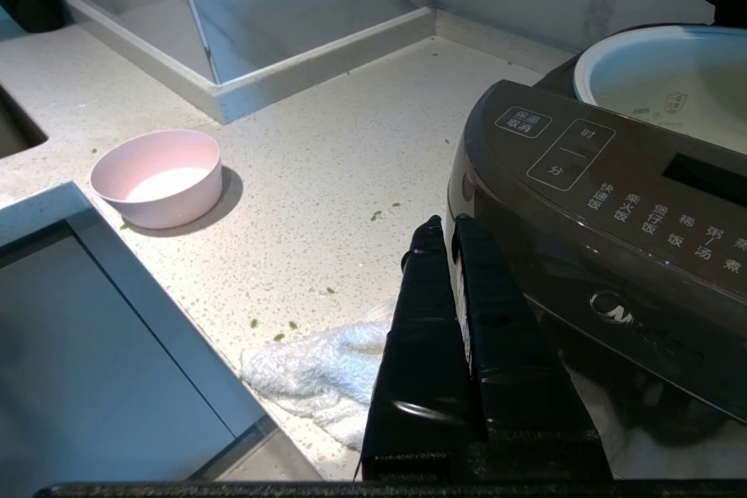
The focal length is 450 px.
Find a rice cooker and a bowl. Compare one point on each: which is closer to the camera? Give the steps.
Rice cooker: at (656, 178), depth ≈ 16.8 cm
Bowl: at (155, 177), depth ≈ 47.8 cm
Compare the depths: 16.8 < 47.8
Closer: rice cooker
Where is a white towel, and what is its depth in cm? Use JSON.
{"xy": [312, 374], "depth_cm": 30.0}
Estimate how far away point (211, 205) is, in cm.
44.9
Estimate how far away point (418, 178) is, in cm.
49.2
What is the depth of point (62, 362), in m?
0.601
